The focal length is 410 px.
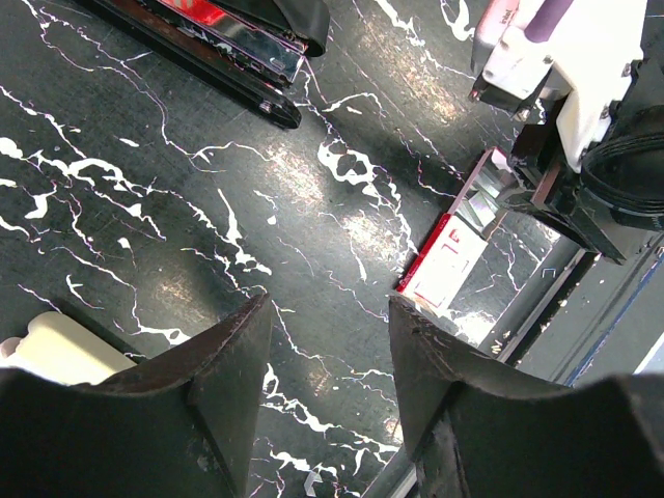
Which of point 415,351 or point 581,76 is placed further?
point 581,76

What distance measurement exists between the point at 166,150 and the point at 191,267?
0.072 meters

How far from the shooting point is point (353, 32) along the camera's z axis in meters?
0.260

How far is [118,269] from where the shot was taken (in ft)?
0.803

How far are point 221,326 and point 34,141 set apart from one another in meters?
0.194

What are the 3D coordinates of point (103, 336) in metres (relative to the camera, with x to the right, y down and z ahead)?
(-0.143, 0.052, 0.249)

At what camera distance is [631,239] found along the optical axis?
0.667 feet

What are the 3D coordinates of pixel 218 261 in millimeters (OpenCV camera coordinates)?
(-74, 6, 261)

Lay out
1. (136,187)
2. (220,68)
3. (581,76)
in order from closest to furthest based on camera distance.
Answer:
(581,76) → (220,68) → (136,187)

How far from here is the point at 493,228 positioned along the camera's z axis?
0.307 m

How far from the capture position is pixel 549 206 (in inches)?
6.90

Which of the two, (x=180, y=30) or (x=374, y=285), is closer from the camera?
(x=180, y=30)

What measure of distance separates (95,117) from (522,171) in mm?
231

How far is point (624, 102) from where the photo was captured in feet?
0.532

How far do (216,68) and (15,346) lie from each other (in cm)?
18.9

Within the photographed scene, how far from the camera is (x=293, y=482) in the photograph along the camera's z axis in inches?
11.98

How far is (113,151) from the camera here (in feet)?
0.765

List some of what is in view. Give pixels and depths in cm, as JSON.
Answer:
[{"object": "stapler", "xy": [223, 35], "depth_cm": 21.7}]
